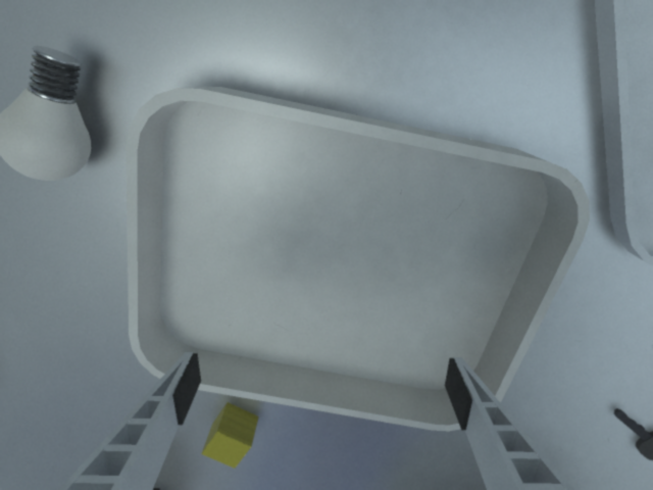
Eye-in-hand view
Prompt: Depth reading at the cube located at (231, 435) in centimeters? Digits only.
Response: 23.4

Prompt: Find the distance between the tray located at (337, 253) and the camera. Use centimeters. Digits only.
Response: 20.4

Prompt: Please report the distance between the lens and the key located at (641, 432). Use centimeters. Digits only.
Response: 24.7

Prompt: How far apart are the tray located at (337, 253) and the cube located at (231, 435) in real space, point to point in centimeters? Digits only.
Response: 13.1

